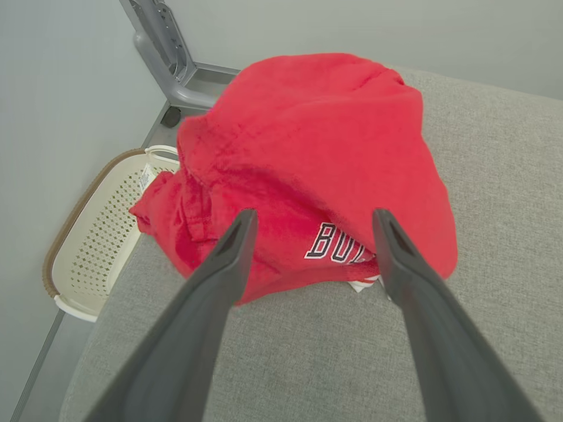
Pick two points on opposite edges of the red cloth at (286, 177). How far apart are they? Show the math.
Physical size ≈ 16.3 cm
Opposite edges: (272, 58), (300, 286)
Apparent size = √((300 − 272)² + (286 − 58)²) = 230 px
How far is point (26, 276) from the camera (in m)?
0.43
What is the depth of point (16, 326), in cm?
42.3
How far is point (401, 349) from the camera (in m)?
0.21
